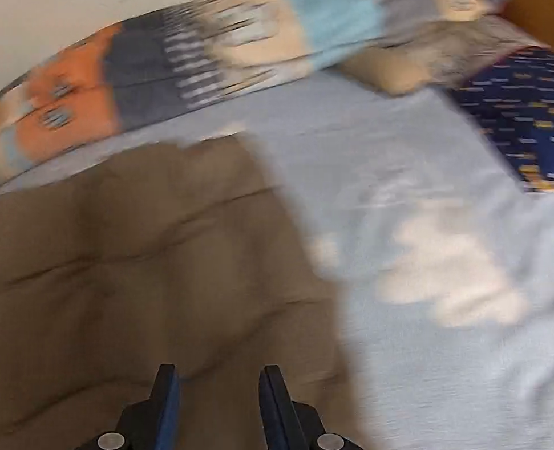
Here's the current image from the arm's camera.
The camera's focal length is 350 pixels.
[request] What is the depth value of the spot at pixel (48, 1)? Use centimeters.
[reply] Approximately 64.6 cm.
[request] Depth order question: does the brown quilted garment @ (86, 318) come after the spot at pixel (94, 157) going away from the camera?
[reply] No
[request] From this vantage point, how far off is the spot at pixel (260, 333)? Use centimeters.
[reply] I'd say 15.9 cm.
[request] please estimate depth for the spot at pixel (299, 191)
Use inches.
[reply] Roughly 14.2 in from the viewpoint.
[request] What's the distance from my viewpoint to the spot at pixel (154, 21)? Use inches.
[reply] It's roughly 24.5 in from the lens.
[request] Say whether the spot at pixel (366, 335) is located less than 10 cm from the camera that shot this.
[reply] No
